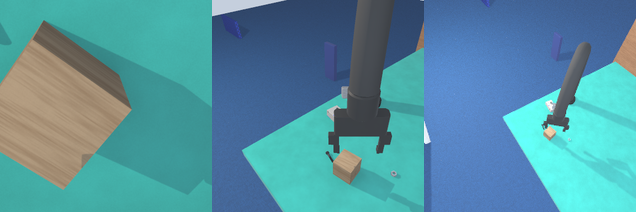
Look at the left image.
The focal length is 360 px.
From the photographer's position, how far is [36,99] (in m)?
0.153

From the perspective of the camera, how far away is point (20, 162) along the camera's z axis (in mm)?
164

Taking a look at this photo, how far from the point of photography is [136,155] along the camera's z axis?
22.7 centimetres

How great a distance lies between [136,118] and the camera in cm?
21.7

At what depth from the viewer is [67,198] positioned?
0.773 feet

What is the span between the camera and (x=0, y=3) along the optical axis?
0.186 m

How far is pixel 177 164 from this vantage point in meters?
0.231

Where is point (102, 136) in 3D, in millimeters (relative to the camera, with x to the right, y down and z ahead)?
(-2, 14, 162)

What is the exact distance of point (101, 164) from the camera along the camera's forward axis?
227mm

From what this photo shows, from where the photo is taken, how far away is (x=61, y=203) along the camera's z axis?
237 mm
